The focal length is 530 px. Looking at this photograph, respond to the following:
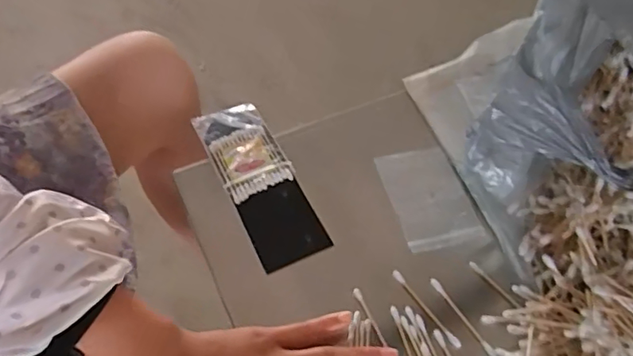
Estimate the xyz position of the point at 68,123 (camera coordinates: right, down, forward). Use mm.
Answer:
(-218, -48, 463)

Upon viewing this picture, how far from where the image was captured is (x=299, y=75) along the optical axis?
1580 mm

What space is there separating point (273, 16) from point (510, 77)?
1.357 metres

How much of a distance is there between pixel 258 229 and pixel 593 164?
0.865 ft

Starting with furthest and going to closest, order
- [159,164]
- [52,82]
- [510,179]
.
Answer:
1. [159,164]
2. [52,82]
3. [510,179]

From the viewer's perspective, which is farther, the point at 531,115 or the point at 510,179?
the point at 510,179

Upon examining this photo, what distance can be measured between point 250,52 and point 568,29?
4.101ft

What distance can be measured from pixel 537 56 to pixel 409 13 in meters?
1.424

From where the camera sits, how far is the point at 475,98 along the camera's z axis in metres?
0.531

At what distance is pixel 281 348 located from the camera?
363mm

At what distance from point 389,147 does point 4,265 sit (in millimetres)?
336

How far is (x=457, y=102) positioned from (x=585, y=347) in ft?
0.852

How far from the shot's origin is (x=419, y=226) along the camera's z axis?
1.475 feet

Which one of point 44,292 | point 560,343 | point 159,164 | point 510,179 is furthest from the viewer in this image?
point 159,164

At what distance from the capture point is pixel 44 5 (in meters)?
1.605

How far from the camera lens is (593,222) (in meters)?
0.403

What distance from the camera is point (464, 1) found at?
68.25 inches

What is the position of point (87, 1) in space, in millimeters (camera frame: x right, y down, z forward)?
(-714, -548, 1640)

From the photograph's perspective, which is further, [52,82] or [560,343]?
[52,82]

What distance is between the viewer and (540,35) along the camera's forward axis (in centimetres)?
38.5

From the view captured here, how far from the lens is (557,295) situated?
1.275ft

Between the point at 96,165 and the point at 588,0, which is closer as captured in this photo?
the point at 588,0

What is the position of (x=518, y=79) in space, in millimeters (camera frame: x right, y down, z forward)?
(147, -72, 385)
